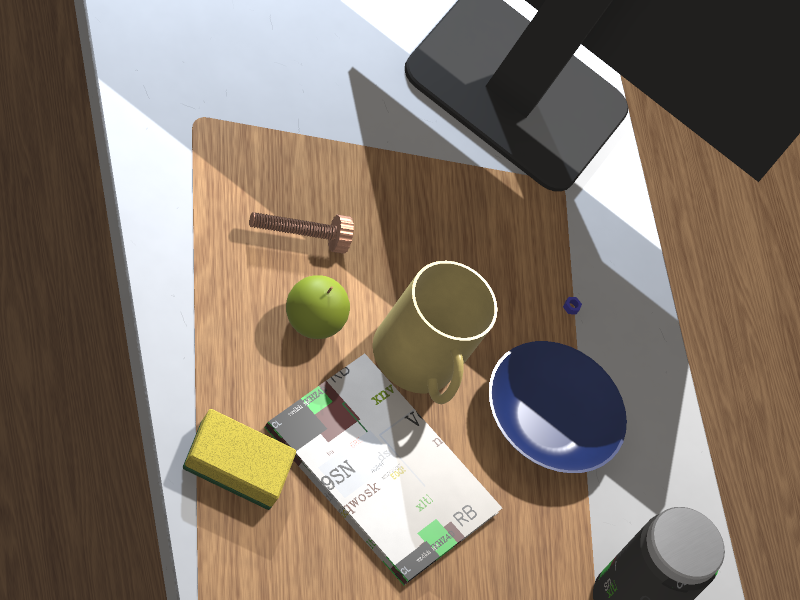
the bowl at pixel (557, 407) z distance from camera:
12.1 feet
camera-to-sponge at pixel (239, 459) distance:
11.4 feet
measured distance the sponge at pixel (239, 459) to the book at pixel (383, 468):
0.5 feet
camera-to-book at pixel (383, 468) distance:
11.7 feet
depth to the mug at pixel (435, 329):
11.6 feet
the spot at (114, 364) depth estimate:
14.2 feet
